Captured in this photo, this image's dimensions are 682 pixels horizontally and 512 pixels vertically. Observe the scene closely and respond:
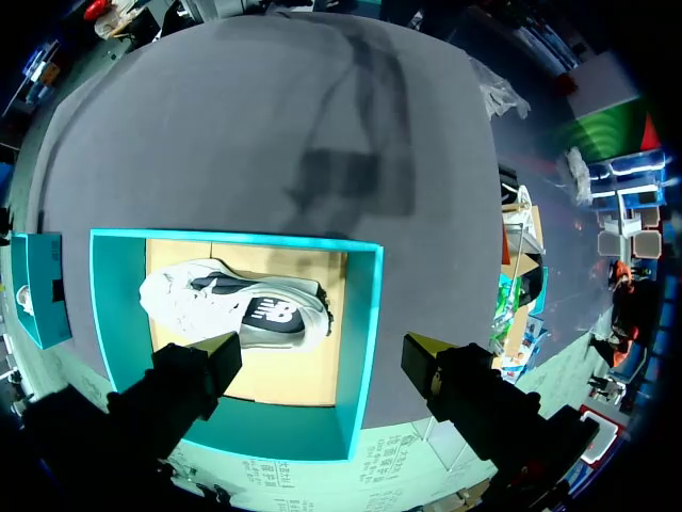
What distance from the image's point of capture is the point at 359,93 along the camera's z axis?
0.34m

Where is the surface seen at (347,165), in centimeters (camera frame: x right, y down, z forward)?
(2.5, -14.3, 34.1)

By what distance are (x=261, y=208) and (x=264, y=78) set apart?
26.5cm

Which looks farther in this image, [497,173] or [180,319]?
[497,173]

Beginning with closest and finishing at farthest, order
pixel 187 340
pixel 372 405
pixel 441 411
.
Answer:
pixel 441 411 → pixel 187 340 → pixel 372 405

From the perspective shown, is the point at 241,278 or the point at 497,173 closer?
the point at 241,278

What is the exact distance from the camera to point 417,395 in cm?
37.4

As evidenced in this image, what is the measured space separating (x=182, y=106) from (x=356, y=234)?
16.86 inches

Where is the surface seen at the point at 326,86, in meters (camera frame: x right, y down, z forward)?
(-0.010, -0.308, 0.330)

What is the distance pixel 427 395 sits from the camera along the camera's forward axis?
3.04 inches

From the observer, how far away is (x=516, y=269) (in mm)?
709

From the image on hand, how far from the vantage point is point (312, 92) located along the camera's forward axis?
0.33 m

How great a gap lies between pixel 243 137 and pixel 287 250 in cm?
20.7

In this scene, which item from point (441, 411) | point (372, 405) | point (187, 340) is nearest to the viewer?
point (441, 411)

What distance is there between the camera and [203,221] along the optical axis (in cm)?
31.8

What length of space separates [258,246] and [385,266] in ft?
0.66

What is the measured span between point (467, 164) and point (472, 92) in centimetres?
23.8

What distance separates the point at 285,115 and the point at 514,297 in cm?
117.9

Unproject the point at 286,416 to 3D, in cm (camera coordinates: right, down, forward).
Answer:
(-7.8, 27.2, 30.4)

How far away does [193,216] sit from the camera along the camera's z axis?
316 mm

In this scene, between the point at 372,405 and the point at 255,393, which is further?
the point at 372,405

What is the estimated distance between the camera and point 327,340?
1.131ft

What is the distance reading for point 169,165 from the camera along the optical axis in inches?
12.03
